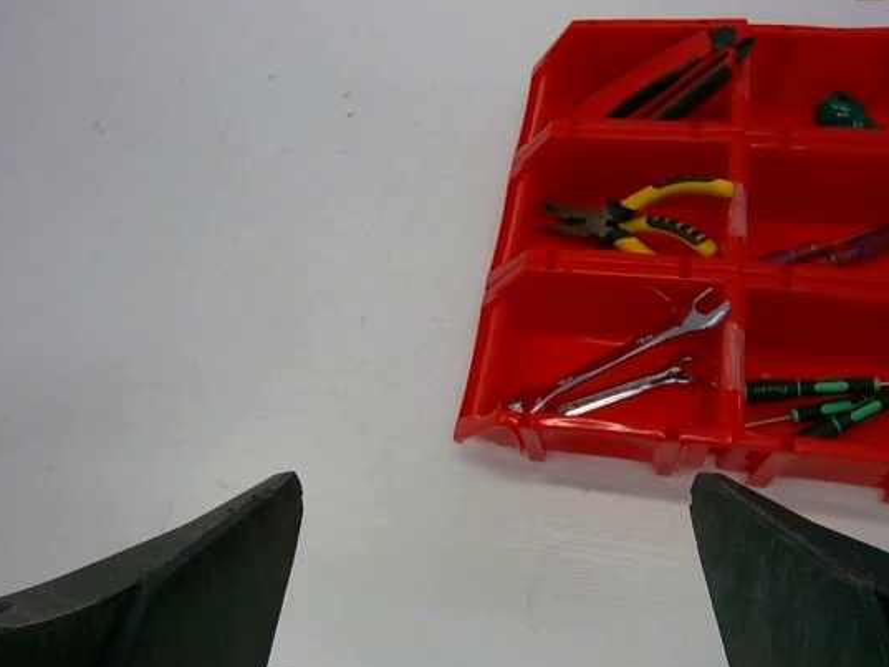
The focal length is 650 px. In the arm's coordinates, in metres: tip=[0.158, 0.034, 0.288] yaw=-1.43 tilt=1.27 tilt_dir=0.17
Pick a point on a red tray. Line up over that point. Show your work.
Red tray: at (626, 441)
Where the gripper would land: (549, 615)
Offset right in the image: about 0.056 m
Offset up in the image: about 0.103 m
Image right, in the arm's axes = (cos(yaw), sin(yaw)) = (cos(-1.43), sin(-1.43)) = (0.140, -0.990)
Image up, in the arm's axes = (-sin(yaw), cos(yaw)) = (0.990, 0.140)
Move = offset right * image right + offset up * image up = 0.056 * (0.140, -0.990) + 0.103 * (0.990, 0.140) = (0.110, -0.041) m
New position = tip + move = (0.158, 0.034) + (0.110, -0.041) = (0.268, -0.007) m
Length of the move = sqrt(0.110^2 + (-0.041)^2) = 0.117 m
Already lined up (within 0.02 m)? 0.117 >= 0.02, so no
